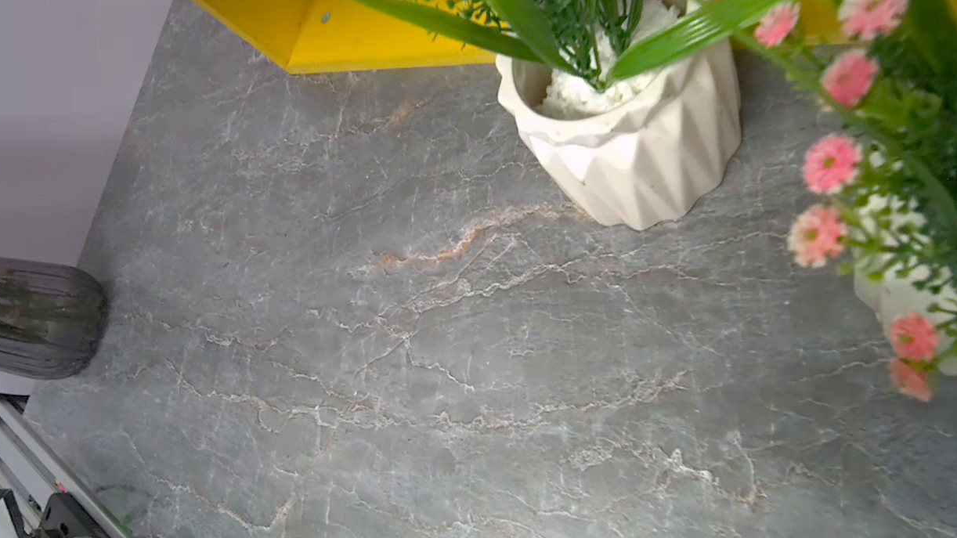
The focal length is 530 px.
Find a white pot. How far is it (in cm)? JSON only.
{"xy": [635, 163], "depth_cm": 20.4}
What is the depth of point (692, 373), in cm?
23.3
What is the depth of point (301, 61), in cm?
41.2
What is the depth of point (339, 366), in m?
0.340
